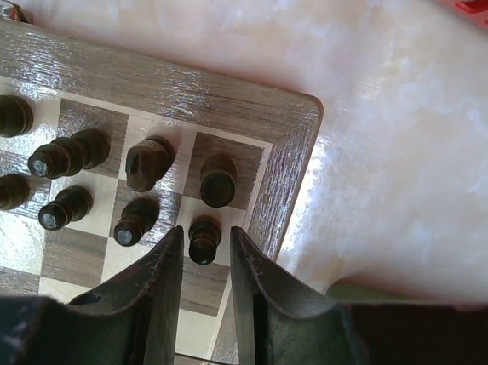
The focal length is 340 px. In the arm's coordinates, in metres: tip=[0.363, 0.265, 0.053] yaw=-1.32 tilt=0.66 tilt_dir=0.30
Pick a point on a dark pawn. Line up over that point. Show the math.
Dark pawn: pixel (203, 241)
Where the gripper would land: (207, 234)
Gap right in the image ≈ -0.001 m
Gap up in the image ≈ -0.001 m
Image right, in the arm's axes = (cos(yaw), sin(yaw)) = (cos(-1.32), sin(-1.32)) = (0.248, -0.969)
Image up, in the arm's axes = (-sin(yaw), cos(yaw)) = (0.969, 0.248)
Move = gap right · image right + gap up · image up = -0.001 · (0.248, -0.969) + (-0.001) · (0.969, 0.248) = (-0.001, 0.001) m
Goal = tip + move = (0.363, 0.265) + (-0.001, 0.001) = (0.362, 0.266) m
Length of the move = √((-0.001)² + 0.001²) = 0.001 m
Lined up already (within 0.02 m)? 0.001 < 0.02, so yes
